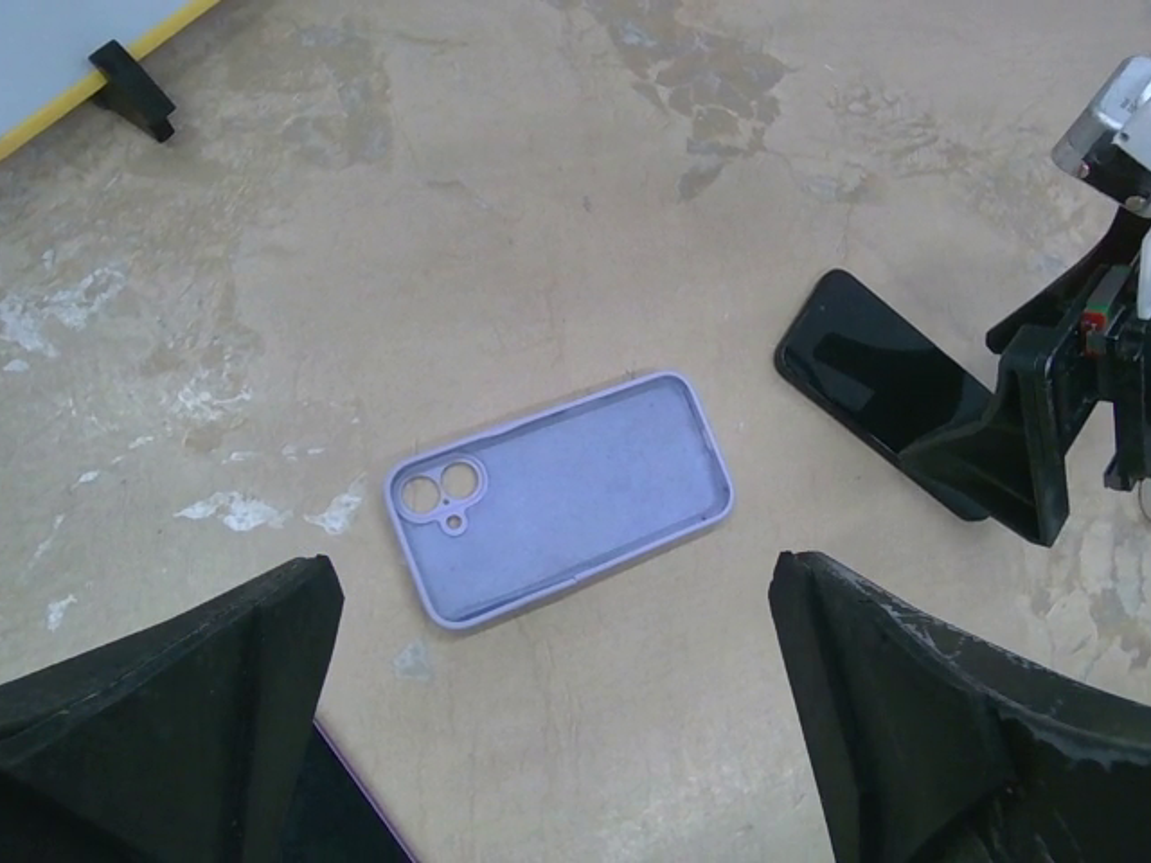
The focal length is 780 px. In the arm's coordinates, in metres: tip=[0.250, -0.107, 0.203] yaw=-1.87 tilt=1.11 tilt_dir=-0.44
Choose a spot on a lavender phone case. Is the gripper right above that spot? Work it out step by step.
Lavender phone case: pixel (601, 475)
Where the gripper would land: (460, 611)
Offset right in the image: about 0.061 m
Offset up in the image: about 0.062 m
Image right, in the arm's axes = (cos(yaw), sin(yaw)) = (cos(-1.87), sin(-1.87)) = (-0.295, -0.956)
Image up, in the arm's axes = (-sin(yaw), cos(yaw)) = (0.956, -0.295)
Move = offset right * image right + offset up * image up = 0.061 * (-0.295, -0.956) + 0.062 * (0.956, -0.295) = (0.041, -0.077) m
Goal = tip + move = (0.250, -0.107) + (0.041, -0.077) = (0.291, -0.184) m
Length of the move = sqrt(0.041^2 + (-0.077)^2) = 0.087 m
Lined up (within 0.02 m)? 0.087 >= 0.02, so no
